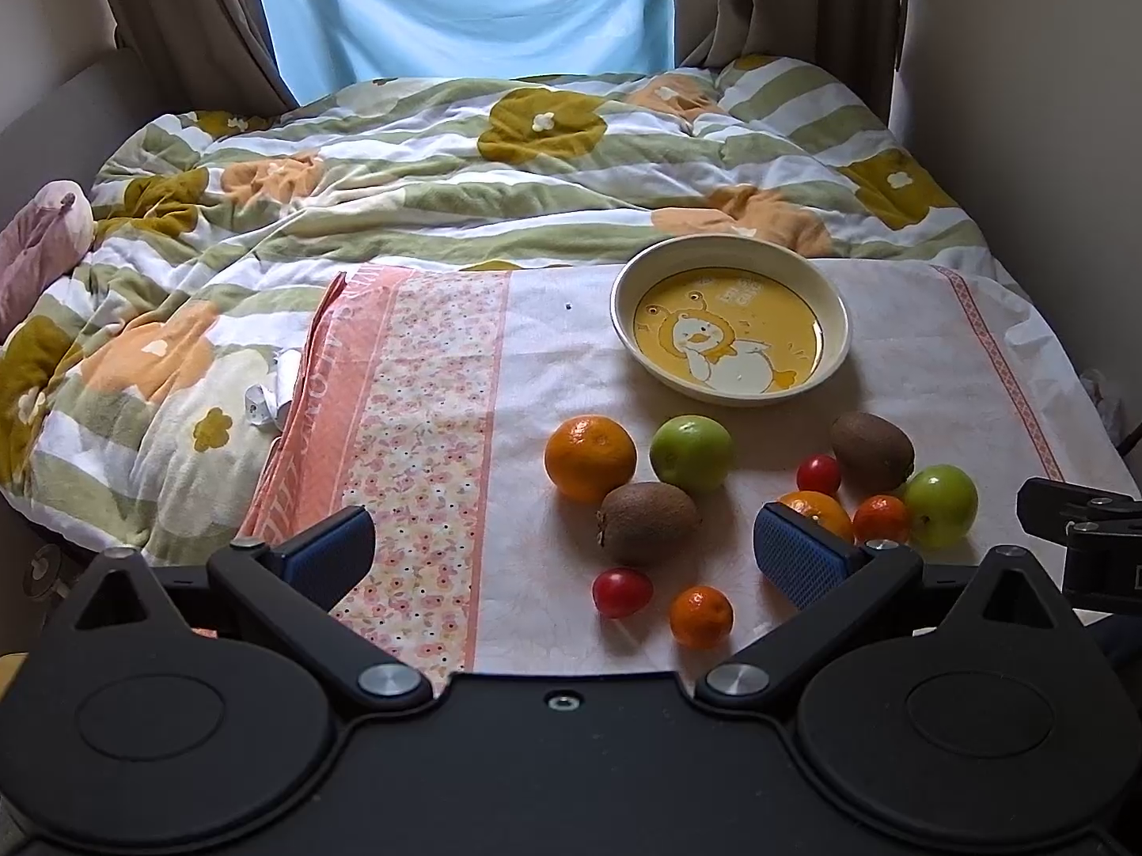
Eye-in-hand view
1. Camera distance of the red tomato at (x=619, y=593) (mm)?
It's 328 millimetres away.
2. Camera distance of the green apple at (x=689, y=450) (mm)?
It's 365 millimetres away.
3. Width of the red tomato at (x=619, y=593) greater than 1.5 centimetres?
Yes.
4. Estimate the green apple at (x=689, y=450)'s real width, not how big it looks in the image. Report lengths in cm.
5.5 centimetres wide.
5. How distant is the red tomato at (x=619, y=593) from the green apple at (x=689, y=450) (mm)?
roughly 100 millimetres
